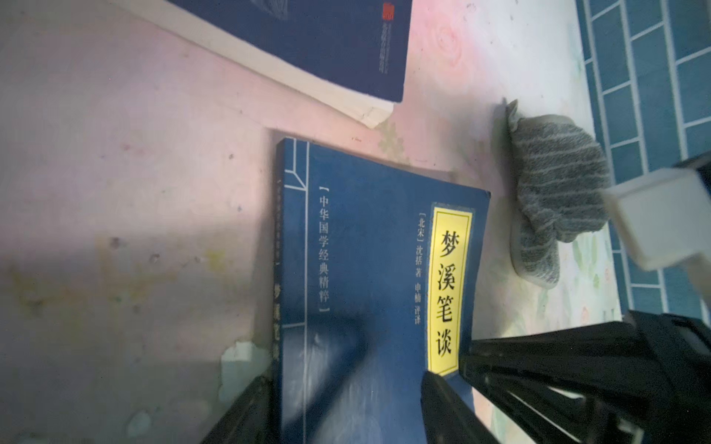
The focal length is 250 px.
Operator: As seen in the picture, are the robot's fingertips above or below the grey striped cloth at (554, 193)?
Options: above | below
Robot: below
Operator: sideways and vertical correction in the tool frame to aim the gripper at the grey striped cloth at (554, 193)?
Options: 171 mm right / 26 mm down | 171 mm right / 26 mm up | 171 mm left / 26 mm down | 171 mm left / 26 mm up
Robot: 171 mm right / 26 mm up
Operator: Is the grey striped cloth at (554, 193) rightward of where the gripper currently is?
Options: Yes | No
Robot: Yes
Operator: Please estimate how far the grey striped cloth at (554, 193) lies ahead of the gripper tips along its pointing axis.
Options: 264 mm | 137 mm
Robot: 137 mm
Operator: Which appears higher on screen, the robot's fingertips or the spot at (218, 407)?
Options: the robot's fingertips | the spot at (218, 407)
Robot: the robot's fingertips
